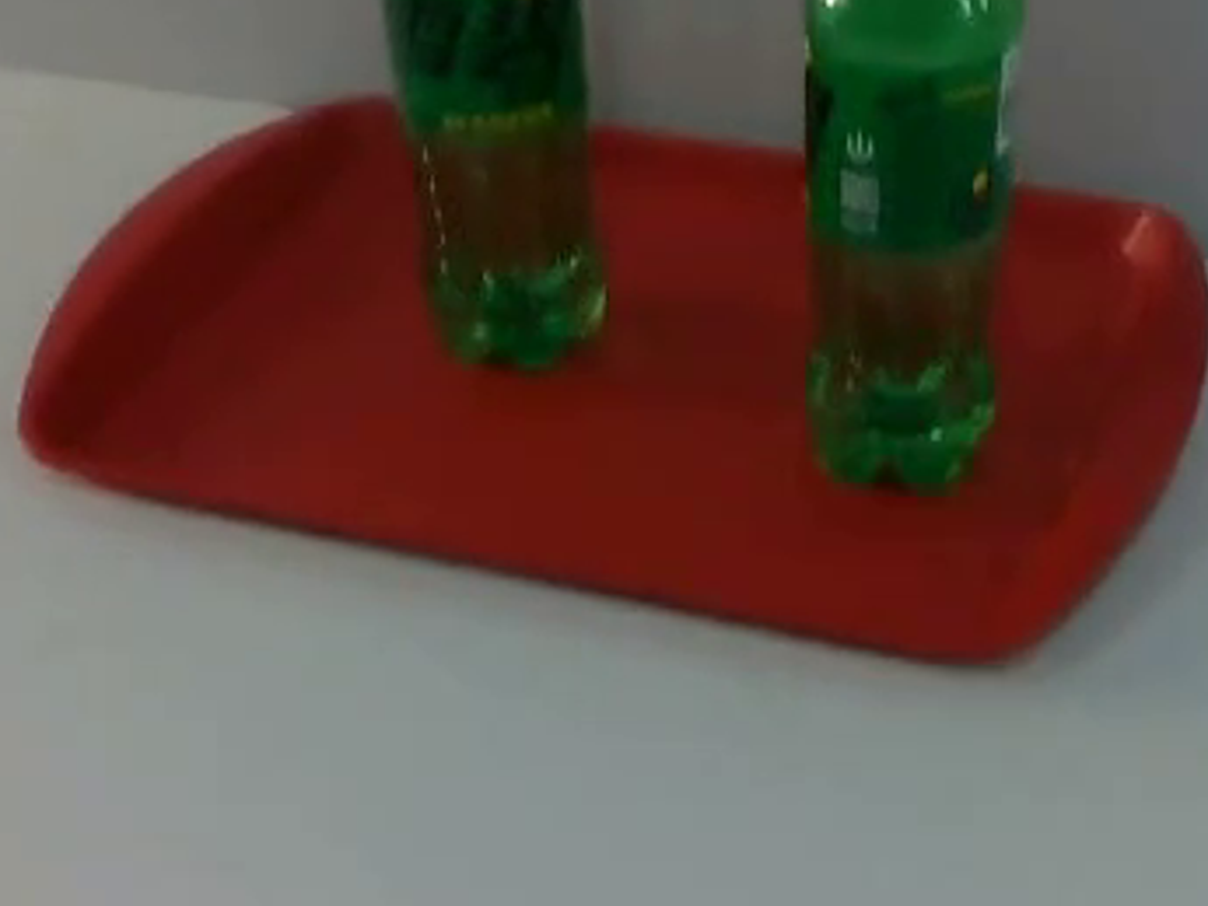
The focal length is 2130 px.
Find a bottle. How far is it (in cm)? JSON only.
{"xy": [915, 5], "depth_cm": 57.6}
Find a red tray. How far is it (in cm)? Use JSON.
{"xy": [239, 358], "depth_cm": 75.6}
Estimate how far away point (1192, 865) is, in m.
0.561
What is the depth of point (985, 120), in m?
0.598
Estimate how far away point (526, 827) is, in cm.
58.1
